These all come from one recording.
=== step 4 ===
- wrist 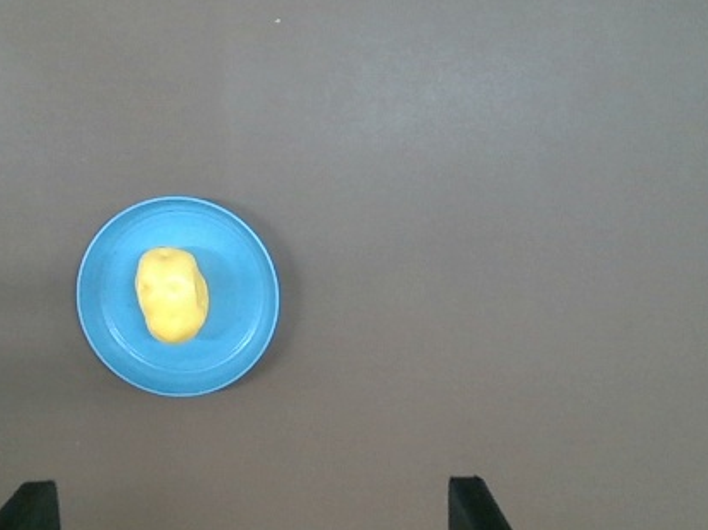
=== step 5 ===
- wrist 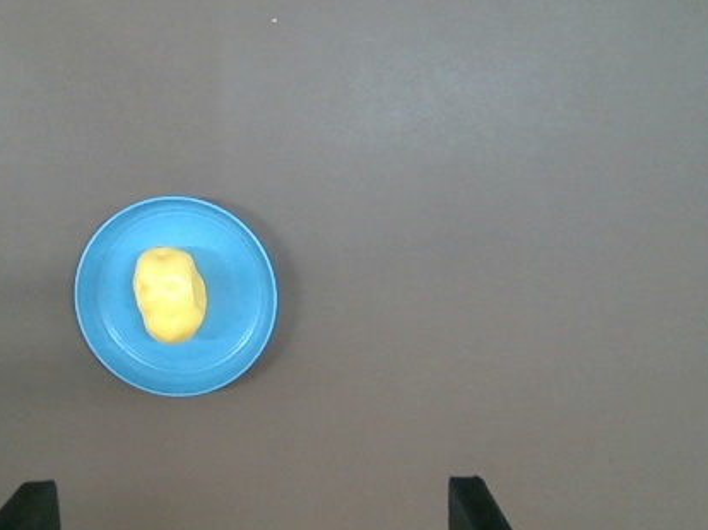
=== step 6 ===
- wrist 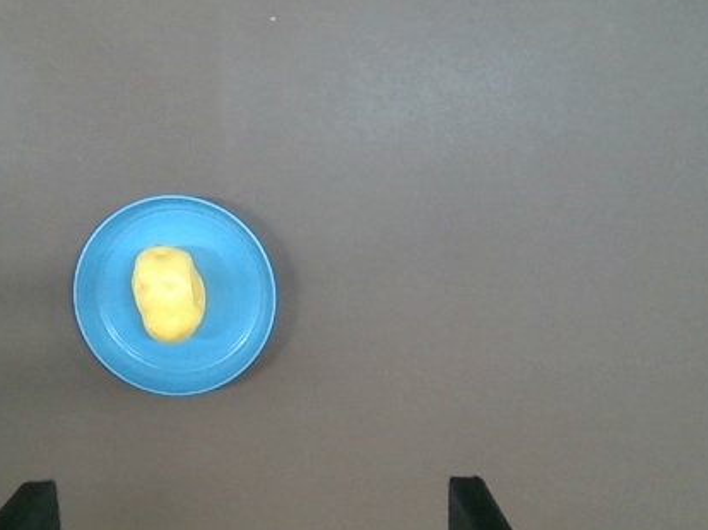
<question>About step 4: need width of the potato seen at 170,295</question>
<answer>6.4 cm</answer>
